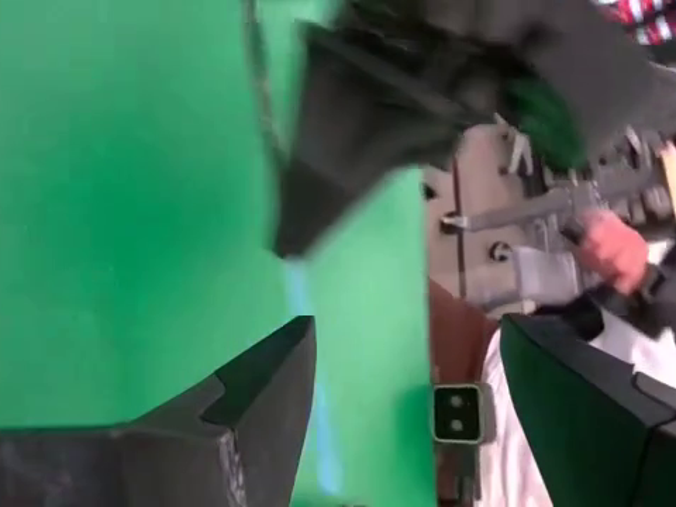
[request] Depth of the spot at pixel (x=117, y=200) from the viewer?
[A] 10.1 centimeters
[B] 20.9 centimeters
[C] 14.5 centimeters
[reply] [B] 20.9 centimeters
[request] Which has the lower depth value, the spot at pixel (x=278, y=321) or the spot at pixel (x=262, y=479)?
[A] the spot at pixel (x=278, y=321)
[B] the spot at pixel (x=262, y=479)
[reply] [B] the spot at pixel (x=262, y=479)
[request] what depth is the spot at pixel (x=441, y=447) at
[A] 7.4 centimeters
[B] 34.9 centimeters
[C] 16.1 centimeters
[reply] [B] 34.9 centimeters
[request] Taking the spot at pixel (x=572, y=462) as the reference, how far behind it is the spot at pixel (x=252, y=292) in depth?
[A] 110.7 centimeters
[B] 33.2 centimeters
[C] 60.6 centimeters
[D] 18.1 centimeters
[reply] [D] 18.1 centimeters
